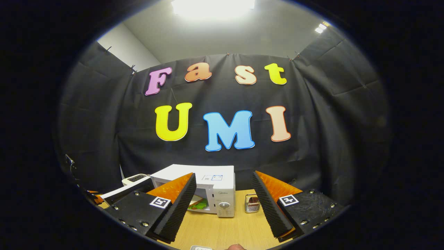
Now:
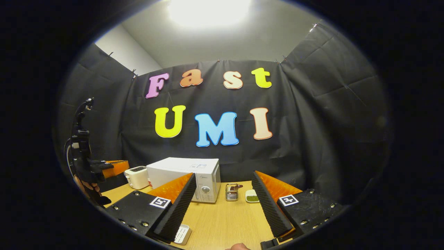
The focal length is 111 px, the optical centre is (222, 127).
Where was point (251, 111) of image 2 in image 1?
[267, 109]
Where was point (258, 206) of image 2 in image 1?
hidden
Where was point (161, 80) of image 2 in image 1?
[163, 74]
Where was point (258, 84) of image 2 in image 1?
[272, 80]
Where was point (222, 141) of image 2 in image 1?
[236, 145]
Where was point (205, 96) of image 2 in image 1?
[215, 92]
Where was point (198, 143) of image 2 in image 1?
[208, 147]
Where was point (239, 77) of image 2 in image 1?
[252, 72]
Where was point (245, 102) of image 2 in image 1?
[260, 100]
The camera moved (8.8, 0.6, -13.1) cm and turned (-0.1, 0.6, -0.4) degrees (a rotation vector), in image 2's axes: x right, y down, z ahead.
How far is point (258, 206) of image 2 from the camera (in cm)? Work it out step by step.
In image 1: hidden, so can't triangulate
Estimated depth ≈ 41.7 cm
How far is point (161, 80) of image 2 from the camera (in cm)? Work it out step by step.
In image 1: (163, 74)
Lens distortion: too large to triangulate
Estimated depth ≈ 93.8 cm
